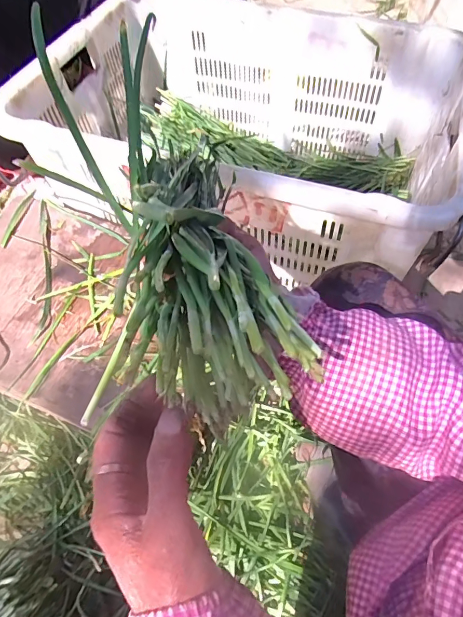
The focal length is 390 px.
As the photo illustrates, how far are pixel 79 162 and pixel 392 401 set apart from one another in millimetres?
537

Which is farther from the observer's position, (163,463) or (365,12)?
(365,12)

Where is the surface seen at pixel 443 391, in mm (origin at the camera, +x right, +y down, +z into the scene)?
(162, 63, 285)

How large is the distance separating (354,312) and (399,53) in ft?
2.027

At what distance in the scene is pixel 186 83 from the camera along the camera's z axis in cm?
83.5

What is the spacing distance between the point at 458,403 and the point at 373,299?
0.416 feet

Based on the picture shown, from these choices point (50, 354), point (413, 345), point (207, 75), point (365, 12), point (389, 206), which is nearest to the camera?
point (413, 345)

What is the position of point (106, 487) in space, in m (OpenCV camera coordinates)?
(-0.064, 0.093, 0.207)

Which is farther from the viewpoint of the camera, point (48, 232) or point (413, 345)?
point (48, 232)

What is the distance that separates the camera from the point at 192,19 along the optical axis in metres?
0.728

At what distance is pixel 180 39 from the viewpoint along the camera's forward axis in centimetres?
76.4

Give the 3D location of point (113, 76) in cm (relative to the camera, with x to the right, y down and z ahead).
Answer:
(-21.7, -43.2, 74.7)

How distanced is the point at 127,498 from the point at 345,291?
0.873 feet

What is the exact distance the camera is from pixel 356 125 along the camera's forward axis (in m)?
0.813

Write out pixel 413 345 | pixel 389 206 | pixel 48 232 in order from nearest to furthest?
pixel 413 345 → pixel 389 206 → pixel 48 232

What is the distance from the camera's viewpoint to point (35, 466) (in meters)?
0.671

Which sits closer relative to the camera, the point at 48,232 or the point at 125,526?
the point at 125,526

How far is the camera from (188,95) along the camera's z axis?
855mm

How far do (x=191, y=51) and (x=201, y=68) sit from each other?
0.034 meters

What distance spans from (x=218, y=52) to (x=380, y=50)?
0.304 meters

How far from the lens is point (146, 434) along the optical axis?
234 mm

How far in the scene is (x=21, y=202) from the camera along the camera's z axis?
678 millimetres

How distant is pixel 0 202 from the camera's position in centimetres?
96.5
